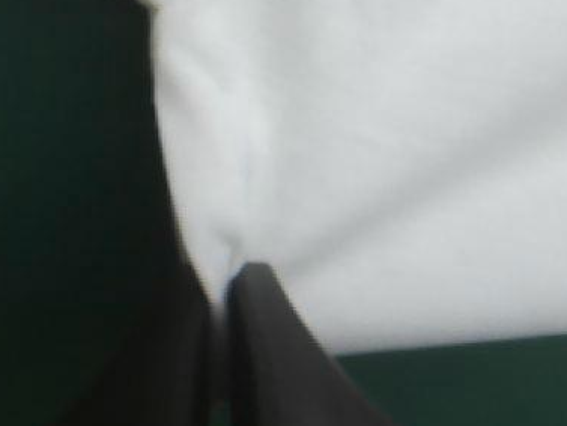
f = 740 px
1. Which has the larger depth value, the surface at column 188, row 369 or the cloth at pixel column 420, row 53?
The cloth at pixel column 420, row 53
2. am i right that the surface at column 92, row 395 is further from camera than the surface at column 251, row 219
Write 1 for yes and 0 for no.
0
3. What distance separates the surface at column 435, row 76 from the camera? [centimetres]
13.2 cm
